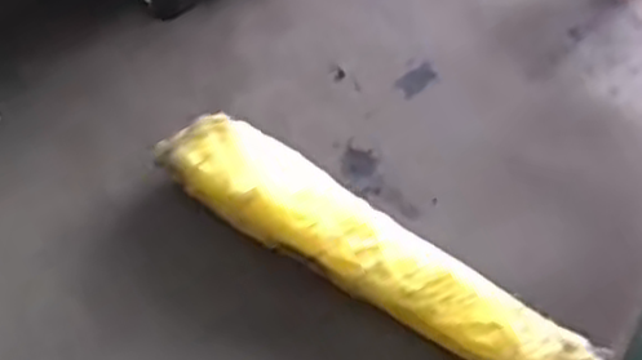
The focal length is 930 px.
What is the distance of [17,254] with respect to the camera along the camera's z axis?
1.537 feet

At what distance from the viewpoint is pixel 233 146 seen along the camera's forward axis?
0.475 m

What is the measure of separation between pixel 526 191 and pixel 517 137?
35 millimetres

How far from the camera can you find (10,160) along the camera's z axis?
49.7 centimetres

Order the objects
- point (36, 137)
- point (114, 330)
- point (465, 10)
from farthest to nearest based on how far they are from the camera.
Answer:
point (465, 10)
point (36, 137)
point (114, 330)

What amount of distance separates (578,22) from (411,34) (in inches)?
4.07

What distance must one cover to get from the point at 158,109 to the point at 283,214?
0.368 ft

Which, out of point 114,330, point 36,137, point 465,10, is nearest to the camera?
point 114,330

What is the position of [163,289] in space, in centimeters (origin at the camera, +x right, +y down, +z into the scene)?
(-8.0, 5.6, 46.3)

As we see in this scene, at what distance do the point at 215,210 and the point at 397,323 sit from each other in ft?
0.359

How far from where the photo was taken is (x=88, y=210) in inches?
19.05

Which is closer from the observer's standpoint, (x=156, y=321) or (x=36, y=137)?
(x=156, y=321)

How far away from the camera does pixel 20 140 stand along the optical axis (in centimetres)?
50.4

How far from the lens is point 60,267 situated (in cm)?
46.5

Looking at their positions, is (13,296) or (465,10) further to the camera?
(465,10)

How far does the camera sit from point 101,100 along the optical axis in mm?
518

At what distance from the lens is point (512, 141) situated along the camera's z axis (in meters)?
0.532

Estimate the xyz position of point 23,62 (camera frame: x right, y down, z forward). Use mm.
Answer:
(-167, -66, 519)

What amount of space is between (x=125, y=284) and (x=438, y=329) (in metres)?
0.158

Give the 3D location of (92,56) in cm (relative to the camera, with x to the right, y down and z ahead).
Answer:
(-13.0, -7.0, 52.5)

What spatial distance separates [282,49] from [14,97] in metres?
0.154

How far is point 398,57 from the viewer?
0.551 meters
